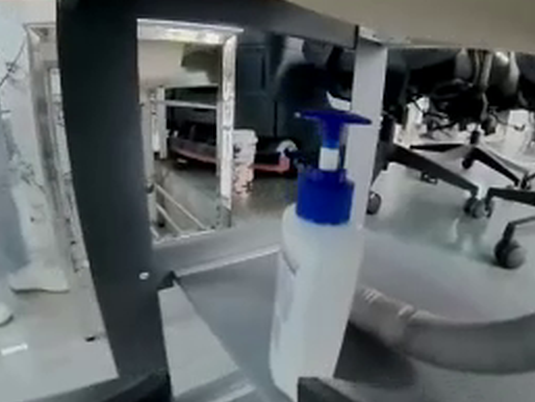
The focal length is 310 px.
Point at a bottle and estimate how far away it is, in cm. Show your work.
Pixel: (321, 240)
Opposite edges: (278, 252), (359, 259)
Apparent size = √((359 − 278)² + (259 − 252)²) = 81 px
True size ≈ 4.1 cm
Distance = focal length × true size / apparent size = 310 × 4.1 / 81 = 15.7 cm
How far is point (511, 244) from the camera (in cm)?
53.6
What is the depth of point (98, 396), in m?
0.070
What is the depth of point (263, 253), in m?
0.371
